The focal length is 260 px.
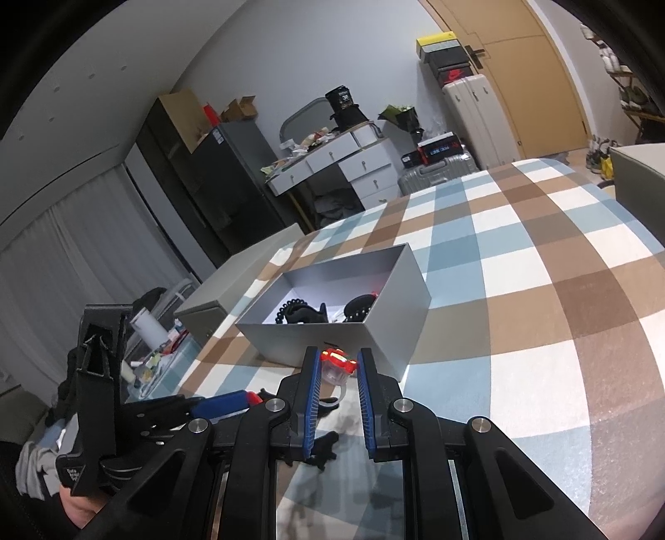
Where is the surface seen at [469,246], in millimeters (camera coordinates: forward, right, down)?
(272, 152, -51)

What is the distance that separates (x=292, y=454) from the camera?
0.211 feet

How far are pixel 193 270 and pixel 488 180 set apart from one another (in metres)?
3.38

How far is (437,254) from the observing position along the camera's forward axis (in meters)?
0.29

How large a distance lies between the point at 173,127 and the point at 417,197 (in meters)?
2.61

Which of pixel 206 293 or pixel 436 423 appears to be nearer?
pixel 436 423

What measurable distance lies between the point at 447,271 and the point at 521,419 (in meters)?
0.18

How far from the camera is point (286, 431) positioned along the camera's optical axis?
69 millimetres

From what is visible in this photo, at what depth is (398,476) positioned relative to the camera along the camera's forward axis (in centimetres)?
11.9

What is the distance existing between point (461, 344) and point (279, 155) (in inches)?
96.31

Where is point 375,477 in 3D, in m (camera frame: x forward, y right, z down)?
(0.125, 0.022, 0.115)

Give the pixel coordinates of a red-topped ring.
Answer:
(339, 362)

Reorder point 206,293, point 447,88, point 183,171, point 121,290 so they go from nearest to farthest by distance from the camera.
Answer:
point 206,293
point 447,88
point 183,171
point 121,290

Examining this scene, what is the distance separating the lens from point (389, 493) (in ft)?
0.37

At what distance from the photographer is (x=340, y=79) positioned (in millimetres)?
1547

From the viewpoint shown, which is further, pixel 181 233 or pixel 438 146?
pixel 181 233

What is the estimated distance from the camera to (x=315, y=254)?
21.44 inches

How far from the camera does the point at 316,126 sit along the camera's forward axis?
1818 millimetres
